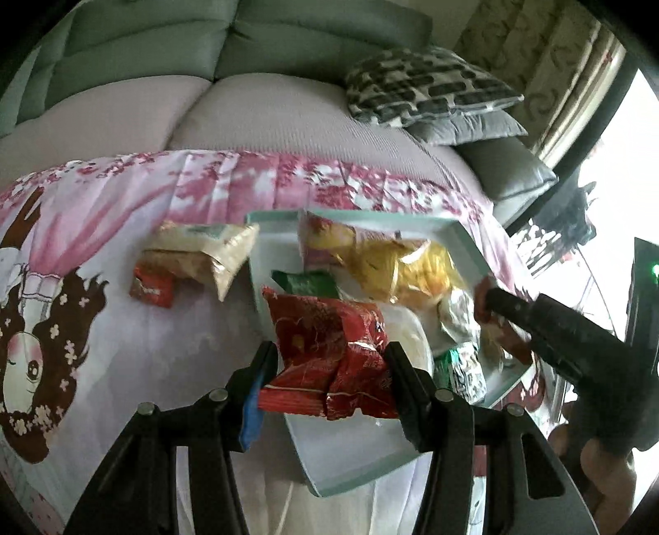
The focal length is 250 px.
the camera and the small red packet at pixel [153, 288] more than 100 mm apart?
Yes
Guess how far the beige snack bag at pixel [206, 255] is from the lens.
158 mm from the camera.
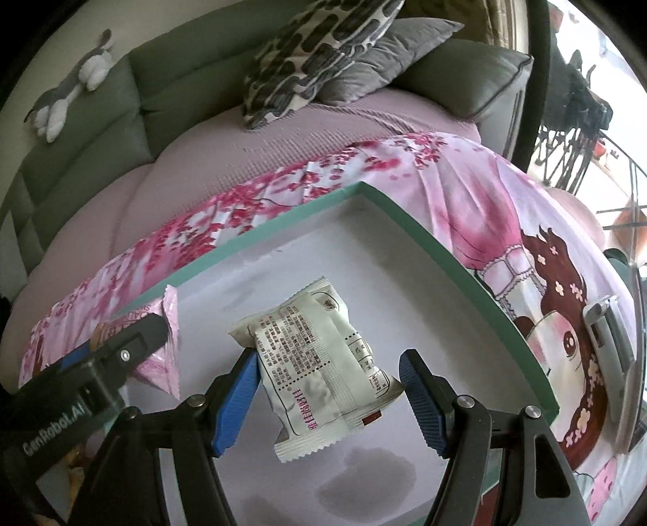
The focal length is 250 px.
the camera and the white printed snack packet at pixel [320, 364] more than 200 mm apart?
No
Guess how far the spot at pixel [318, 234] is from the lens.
218 mm from the camera.
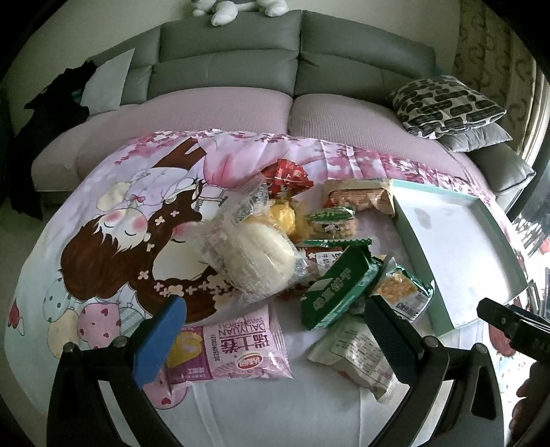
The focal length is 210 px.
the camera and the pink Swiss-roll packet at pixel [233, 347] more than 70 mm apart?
Yes
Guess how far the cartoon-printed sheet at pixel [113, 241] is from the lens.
208 mm from the camera.
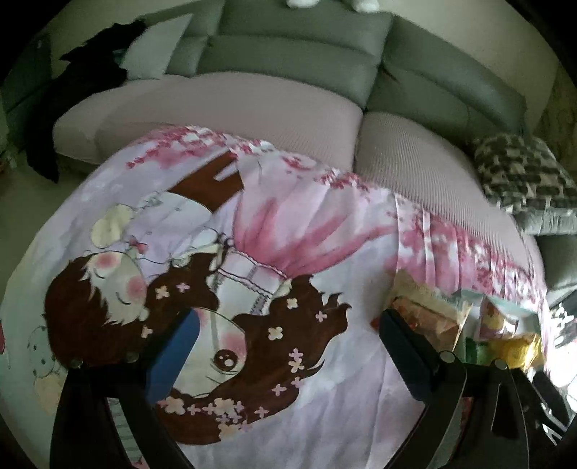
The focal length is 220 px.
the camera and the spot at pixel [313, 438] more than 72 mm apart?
Yes
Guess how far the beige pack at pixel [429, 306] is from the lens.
172 mm from the camera.
